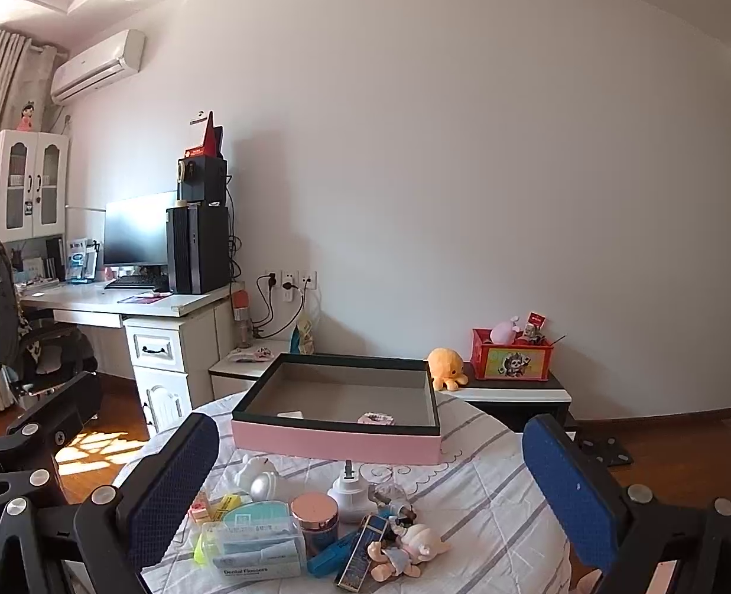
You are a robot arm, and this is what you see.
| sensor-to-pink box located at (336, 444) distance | 45 cm |
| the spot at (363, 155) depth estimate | 157 cm |
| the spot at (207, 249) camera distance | 143 cm |
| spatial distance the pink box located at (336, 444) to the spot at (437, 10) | 193 cm |
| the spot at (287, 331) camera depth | 172 cm |
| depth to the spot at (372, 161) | 157 cm |
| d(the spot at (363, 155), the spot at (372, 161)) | 5 cm |
